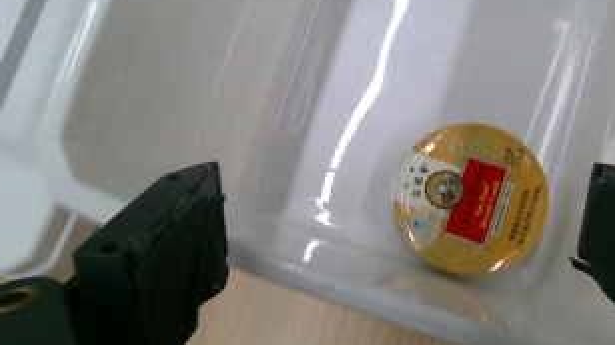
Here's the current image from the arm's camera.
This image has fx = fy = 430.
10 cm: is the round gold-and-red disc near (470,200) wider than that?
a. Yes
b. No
b
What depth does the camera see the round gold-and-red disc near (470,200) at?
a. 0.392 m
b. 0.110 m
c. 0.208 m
c
